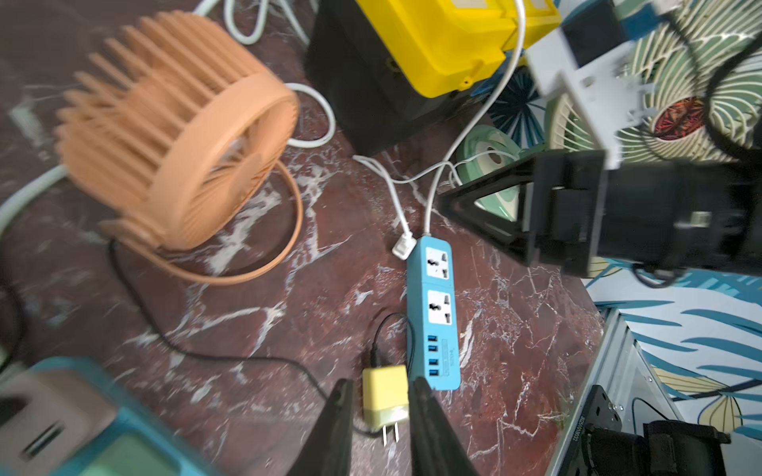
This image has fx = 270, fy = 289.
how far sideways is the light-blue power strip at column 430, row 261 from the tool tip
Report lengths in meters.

0.062 m to the right

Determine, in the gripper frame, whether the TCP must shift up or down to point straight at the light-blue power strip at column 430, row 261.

down

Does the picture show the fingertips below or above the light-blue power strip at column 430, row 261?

below

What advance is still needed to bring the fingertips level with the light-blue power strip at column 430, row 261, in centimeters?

approx. 21.8 cm

